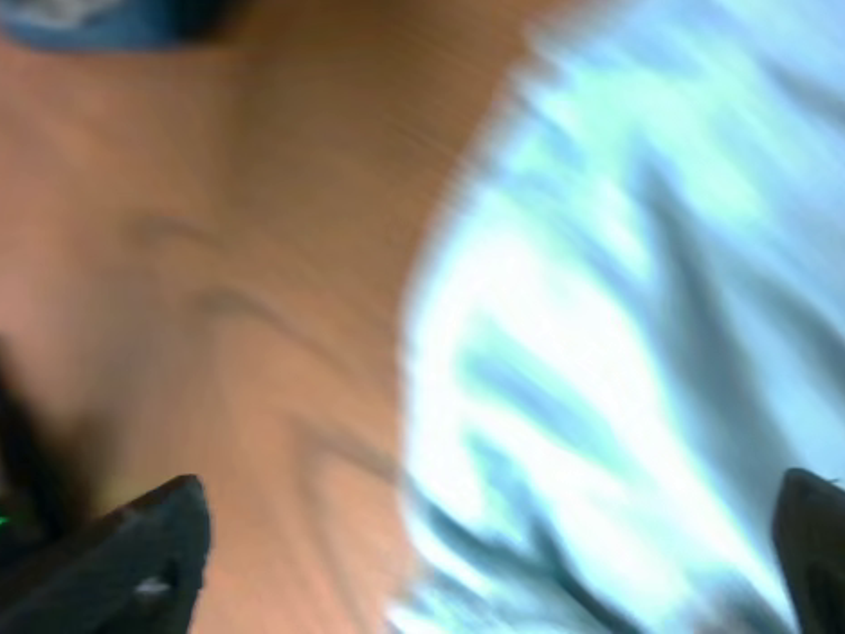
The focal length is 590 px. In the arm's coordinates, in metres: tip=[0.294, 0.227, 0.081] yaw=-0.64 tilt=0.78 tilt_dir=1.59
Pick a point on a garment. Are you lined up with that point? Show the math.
Garment: at (741, 285)
Going straight down, the gripper lands at: (650, 468)
Error right in the image ~ 0.028 m
Error up in the image ~ 0.052 m
Image right, in the arm's axes = (cos(yaw), sin(yaw)) = (cos(-0.64), sin(-0.64)) = (0.802, -0.597)
Image up, in the arm's axes = (-sin(yaw), cos(yaw)) = (0.597, 0.802)
Move = error right * image right + error up * image up = 0.028 * (0.802, -0.597) + 0.052 * (0.597, 0.802) = (0.053, 0.025) m
Goal = tip + move = (0.294, 0.227) + (0.053, 0.025) = (0.347, 0.252) m
Distance to move = sqrt(0.053**2 + 0.025**2) = 0.059 m
Lined up (within 0.02 m)? 0.059 >= 0.02, so no
